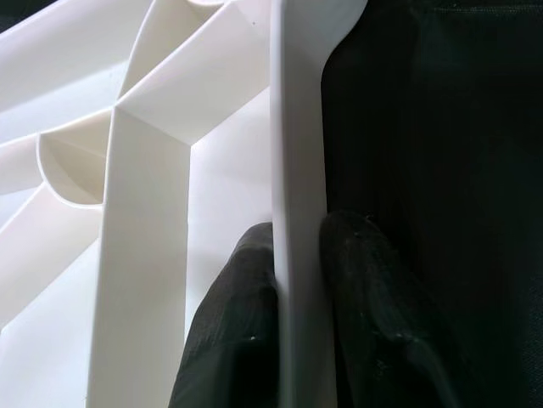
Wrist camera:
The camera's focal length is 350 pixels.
Find the depth of point <527, 291>.

around 7.8 cm

Calculate the distance from point <318, 208> to point <202, 90>.

around 6.5 cm

Which is more close to camera, point <167, 314> or point <318, 208>?

point <318, 208>

By how much does the camera's distance to point <202, 90> exceed its distance to point <283, 355>?

around 5.7 cm

I'm wondering how far point <167, 314> is from point <283, 355>.

around 6.4 cm

What's the z-distance of point <399, 33> from the camera?

around 10.8 cm

